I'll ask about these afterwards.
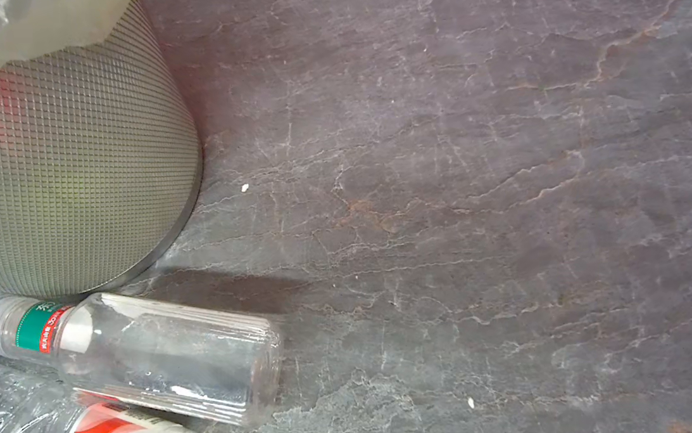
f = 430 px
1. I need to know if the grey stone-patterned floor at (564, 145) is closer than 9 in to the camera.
no
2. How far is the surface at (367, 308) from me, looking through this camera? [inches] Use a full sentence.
The estimated depth of the surface at (367, 308) from the camera is 12.6 in.
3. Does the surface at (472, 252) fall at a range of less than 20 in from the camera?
yes
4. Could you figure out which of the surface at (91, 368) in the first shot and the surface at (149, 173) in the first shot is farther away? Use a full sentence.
As for the surface at (91, 368) in the first shot and the surface at (149, 173) in the first shot, the farther away is the surface at (149, 173) in the first shot.
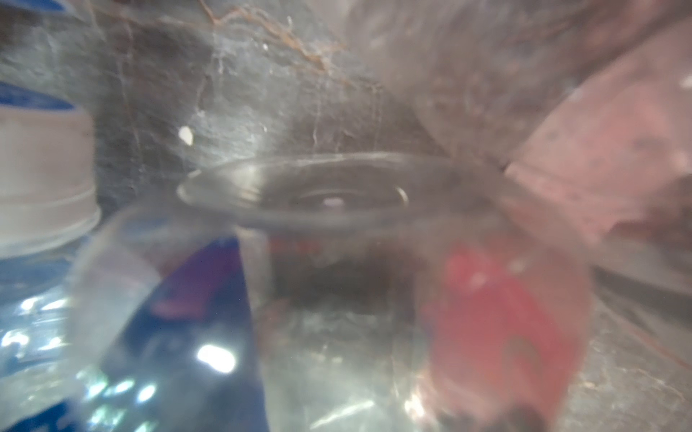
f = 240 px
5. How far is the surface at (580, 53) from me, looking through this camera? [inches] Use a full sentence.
The camera is separated from the surface at (580, 53) by 2.8 in.
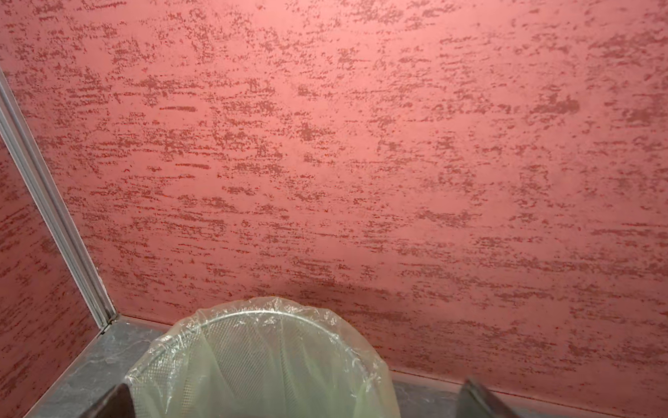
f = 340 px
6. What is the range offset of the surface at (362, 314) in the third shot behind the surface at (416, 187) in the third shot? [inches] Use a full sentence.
The surface at (362, 314) in the third shot is more remote from the camera than the surface at (416, 187) in the third shot by 5.4 in.
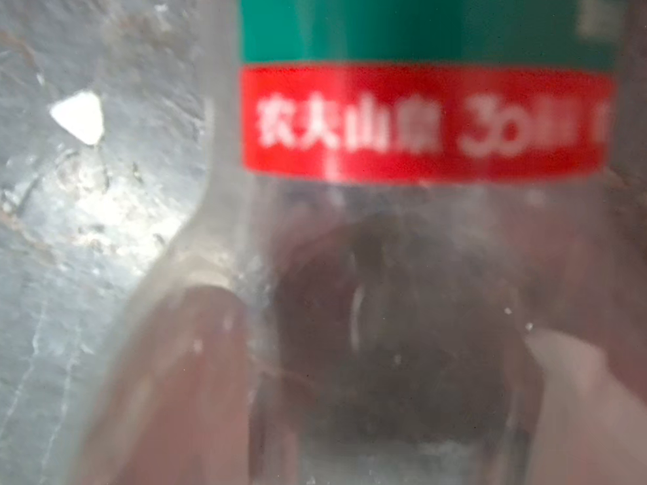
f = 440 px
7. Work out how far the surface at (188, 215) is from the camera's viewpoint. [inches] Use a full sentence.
The camera sees the surface at (188, 215) at a depth of 3.4 in.
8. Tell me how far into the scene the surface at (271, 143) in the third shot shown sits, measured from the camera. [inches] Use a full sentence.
From the lens, the surface at (271, 143) in the third shot shown is about 18.8 in away.
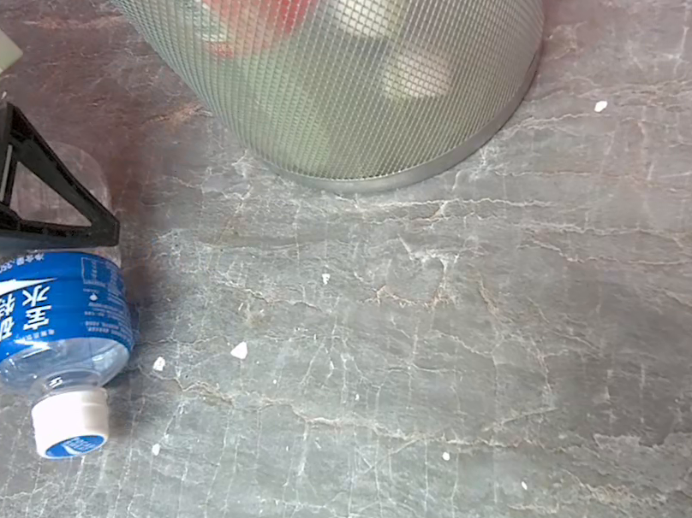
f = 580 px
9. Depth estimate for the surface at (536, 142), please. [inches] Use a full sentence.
From the lens, the surface at (536, 142) is about 12.6 in away.
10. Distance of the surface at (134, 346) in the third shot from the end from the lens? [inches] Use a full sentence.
The estimated depth of the surface at (134, 346) in the third shot from the end from the camera is 27.3 in.
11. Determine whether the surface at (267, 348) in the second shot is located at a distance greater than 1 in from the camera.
yes
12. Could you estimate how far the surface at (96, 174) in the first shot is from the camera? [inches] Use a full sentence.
The surface at (96, 174) in the first shot has a depth from the camera of 9.8 in.
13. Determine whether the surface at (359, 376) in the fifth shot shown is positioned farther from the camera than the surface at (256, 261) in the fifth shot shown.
no
